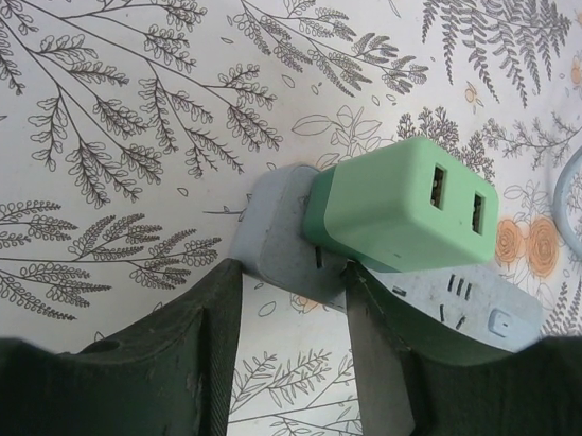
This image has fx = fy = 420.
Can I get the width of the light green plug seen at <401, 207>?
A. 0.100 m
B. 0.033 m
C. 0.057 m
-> C
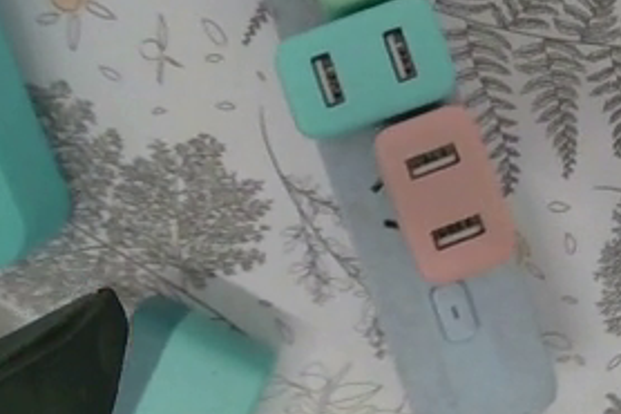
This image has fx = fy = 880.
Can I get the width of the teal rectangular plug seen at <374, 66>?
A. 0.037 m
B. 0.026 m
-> B
